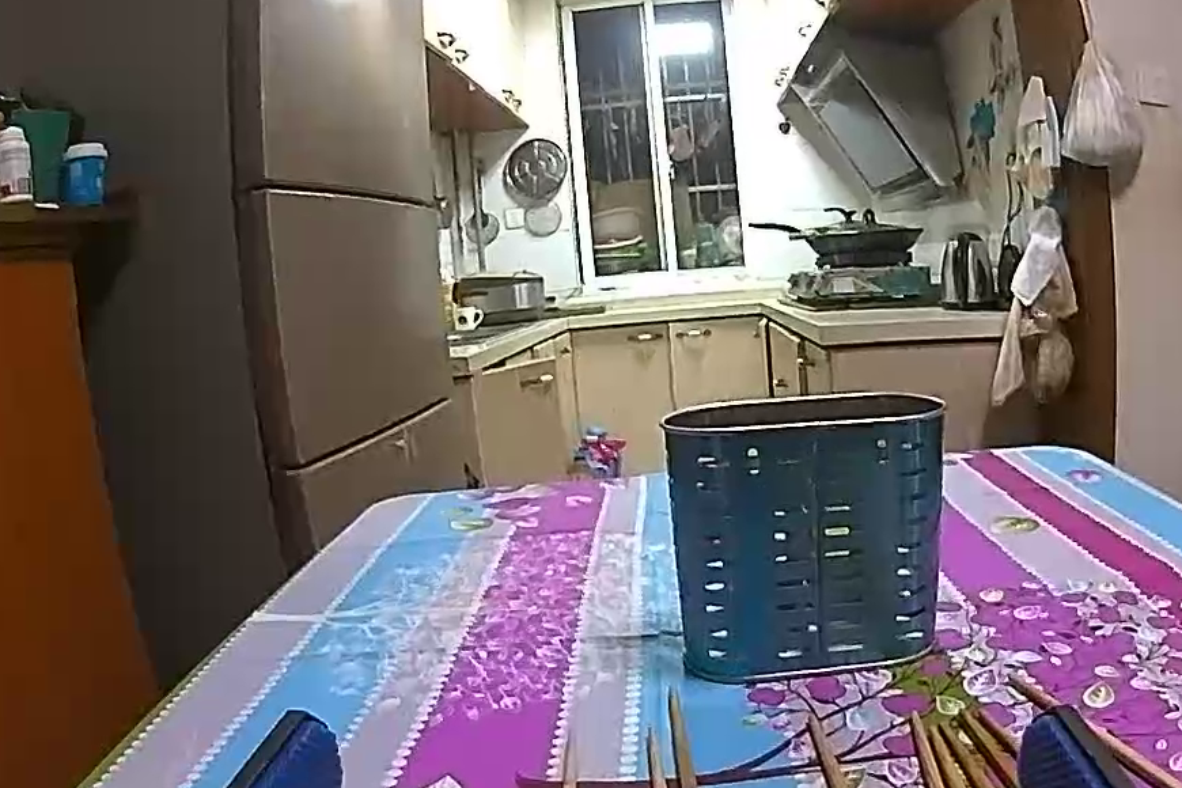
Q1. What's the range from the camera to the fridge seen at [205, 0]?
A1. 82.3 centimeters.

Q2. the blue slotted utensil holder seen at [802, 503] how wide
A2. 14.2 centimeters.

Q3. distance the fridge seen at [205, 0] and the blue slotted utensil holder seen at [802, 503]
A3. 98.9 centimeters.

